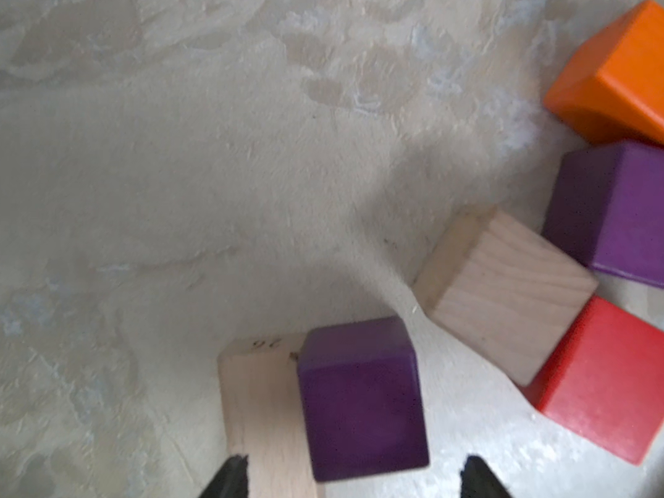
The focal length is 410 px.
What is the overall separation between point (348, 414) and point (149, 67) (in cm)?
10.5

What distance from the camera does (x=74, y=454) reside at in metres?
0.138

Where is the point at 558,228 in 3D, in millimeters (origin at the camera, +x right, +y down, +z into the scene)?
(62, -5, 109)

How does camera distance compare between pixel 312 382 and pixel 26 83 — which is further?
pixel 26 83

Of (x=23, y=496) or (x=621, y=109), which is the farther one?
(x=23, y=496)

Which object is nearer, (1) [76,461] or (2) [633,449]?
(2) [633,449]

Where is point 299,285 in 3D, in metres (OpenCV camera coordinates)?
(-0.009, 0.010, 0.126)

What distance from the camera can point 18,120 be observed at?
127 millimetres

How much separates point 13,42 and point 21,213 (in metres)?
0.046

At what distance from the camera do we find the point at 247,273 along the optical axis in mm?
127

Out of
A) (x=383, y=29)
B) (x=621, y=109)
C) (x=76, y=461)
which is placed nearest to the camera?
(x=621, y=109)

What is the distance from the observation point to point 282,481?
0.389 ft

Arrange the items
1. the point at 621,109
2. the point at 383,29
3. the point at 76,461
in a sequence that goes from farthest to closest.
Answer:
the point at 76,461, the point at 383,29, the point at 621,109

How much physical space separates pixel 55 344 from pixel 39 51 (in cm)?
8.2

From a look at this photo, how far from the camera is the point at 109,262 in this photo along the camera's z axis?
0.130 metres

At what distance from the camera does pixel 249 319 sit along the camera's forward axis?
0.129m

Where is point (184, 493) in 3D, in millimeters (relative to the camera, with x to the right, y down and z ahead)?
(-46, 73, 137)

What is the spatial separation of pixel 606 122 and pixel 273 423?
0.114 metres

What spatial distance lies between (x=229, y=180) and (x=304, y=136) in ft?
0.083

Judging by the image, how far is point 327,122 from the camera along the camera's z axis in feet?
0.391

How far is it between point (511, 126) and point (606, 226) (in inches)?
1.52

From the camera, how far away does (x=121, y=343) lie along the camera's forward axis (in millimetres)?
133

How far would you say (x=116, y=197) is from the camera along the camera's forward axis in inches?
5.01
